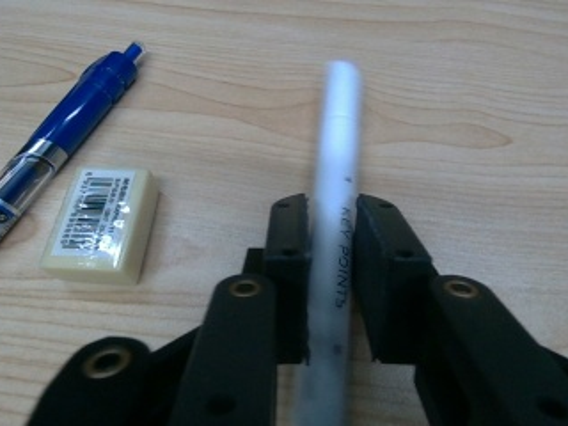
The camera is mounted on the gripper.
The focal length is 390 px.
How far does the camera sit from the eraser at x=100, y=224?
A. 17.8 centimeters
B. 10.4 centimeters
B
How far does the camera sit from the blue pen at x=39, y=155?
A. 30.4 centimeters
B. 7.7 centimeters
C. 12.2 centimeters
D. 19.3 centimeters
C
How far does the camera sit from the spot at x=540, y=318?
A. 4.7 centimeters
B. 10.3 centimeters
B
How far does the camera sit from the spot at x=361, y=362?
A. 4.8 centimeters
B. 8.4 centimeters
B
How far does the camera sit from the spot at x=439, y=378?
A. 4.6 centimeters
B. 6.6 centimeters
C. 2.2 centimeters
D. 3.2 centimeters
B
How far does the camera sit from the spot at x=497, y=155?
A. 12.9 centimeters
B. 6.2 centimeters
A
